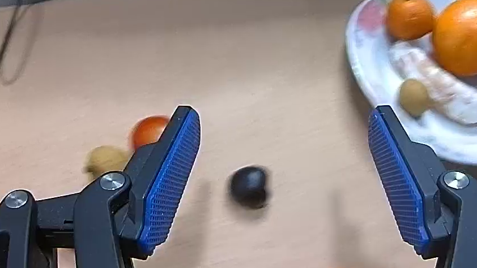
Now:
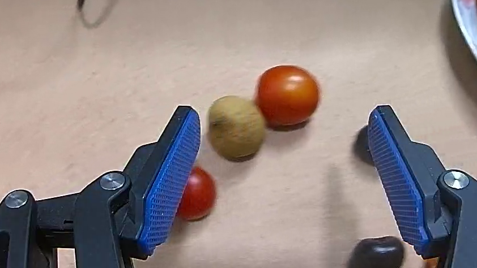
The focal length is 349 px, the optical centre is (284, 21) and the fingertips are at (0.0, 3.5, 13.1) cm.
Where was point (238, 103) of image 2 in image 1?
[108, 153]
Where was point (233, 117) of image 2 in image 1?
[102, 165]
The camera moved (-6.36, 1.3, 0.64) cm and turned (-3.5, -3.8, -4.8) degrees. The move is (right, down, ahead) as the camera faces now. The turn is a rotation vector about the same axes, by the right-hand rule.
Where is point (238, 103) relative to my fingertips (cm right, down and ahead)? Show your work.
In image 1: (108, 153)
Lens distortion: too large to triangulate
Depth ≈ 15.7 cm
Right of the camera = (x - centre x) × depth / focal length = (238 - 284) × 15.7 / 349 = -2.1 cm
Down from the camera = (y - centre y) × depth / focal length = (103 - 21) × 15.7 / 349 = 3.7 cm
From the fingertips = (right, down, depth) - fingertips = (-2.1, 3.7, 15.7) - (0.0, 3.5, 13.1) = (-2.1, 0.2, 2.6) cm
Would the fingertips close on that exact spot? no
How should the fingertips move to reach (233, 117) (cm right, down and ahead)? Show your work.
In image 1: (102, 165)
Lens distortion: too large to triangulate
Depth ≈ 15.2 cm
Right of the camera = (x - centre x) × depth / focal length = (233 - 284) × 15.2 / 349 = -2.2 cm
Down from the camera = (y - centre y) × depth / focal length = (117 - 21) × 15.2 / 349 = 4.2 cm
From the fingertips = (right, down, depth) - fingertips = (-2.2, 4.2, 15.2) - (0.0, 3.5, 13.1) = (-2.2, 0.7, 2.1) cm
Would the fingertips close on that exact spot? no
